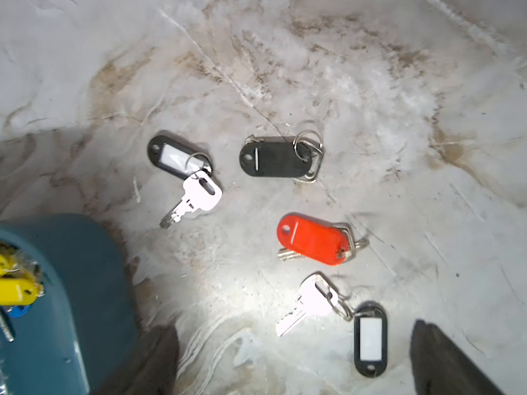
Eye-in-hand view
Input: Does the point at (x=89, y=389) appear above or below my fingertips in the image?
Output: Below
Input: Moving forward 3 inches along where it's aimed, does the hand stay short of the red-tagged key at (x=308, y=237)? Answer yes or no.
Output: Yes
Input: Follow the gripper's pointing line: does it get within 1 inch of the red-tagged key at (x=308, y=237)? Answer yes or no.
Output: No
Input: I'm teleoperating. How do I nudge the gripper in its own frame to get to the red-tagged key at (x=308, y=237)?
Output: Right: 0.3 inches, down: 2.3 inches, forward: 4.4 inches
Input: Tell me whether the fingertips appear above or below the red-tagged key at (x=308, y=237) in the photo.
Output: Below
